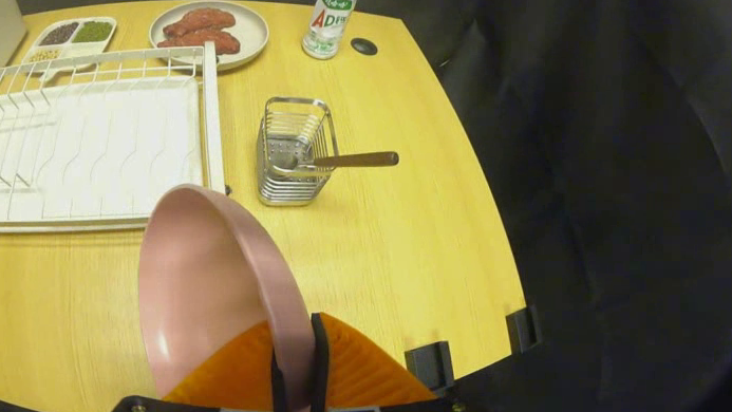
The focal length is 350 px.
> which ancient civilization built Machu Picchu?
The Inca built it, in the 15th century.
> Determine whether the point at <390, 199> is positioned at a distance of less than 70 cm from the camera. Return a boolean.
True
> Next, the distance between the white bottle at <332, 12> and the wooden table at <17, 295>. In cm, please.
Approx. 59.8 cm.
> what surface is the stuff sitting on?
It's on a light yellow wood-look tabletop.
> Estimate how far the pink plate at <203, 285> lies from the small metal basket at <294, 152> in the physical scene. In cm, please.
Approx. 24.5 cm.
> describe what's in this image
An orange-fingered gripper holds a pink dish over a light wood table with a white dish rack, a small metal basket holding a brown-handled utensil, a plate of reddish-brown food, a divided tray and a white and green bottle.
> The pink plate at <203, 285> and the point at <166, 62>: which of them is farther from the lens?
The point at <166, 62>.
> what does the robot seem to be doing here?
It seems to be moving a pink dish, possibly to or from the dish rack.
